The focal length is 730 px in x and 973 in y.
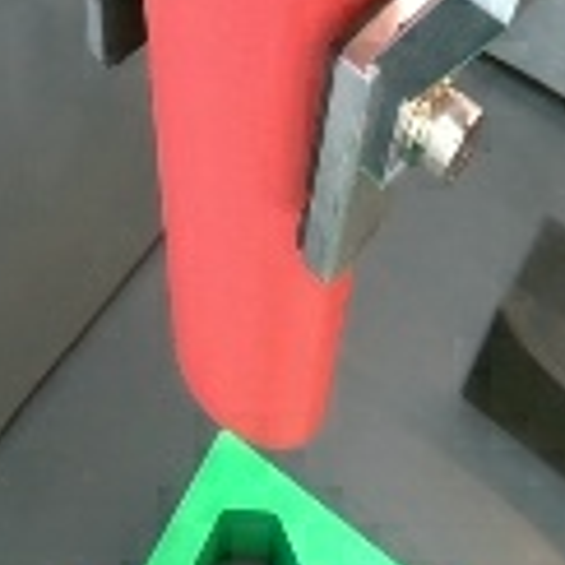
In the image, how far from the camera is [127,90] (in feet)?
1.601

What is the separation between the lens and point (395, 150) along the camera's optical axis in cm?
12.9

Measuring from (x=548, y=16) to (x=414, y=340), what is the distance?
0.804 feet

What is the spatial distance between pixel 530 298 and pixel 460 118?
0.415 m

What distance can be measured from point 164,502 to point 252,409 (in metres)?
0.234

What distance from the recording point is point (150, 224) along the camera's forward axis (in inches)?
19.76

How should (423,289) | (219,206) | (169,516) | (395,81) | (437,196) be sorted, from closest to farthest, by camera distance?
(395,81) < (219,206) < (169,516) < (423,289) < (437,196)

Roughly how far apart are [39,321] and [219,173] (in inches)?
13.02

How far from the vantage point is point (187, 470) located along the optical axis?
43.8 cm

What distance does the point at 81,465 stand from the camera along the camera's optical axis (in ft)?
1.419

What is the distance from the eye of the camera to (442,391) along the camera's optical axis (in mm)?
479

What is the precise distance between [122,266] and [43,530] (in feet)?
0.469

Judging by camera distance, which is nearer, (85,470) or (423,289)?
(85,470)

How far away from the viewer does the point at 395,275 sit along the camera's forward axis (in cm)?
51.8

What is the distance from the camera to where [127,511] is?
0.423m

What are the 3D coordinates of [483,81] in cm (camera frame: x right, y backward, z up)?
(16.2, -61.5, 12.3)

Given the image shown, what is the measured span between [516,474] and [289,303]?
0.322 metres

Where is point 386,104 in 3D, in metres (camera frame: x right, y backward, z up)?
(0.017, -0.123, 0.022)

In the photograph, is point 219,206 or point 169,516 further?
point 169,516

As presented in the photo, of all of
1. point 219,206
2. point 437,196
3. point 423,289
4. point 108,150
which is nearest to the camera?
point 219,206

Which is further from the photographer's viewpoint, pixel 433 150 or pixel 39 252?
pixel 39 252

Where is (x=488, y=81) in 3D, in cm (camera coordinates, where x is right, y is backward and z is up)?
(16.5, -61.5, 12.3)

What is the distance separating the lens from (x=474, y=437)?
1.530 ft
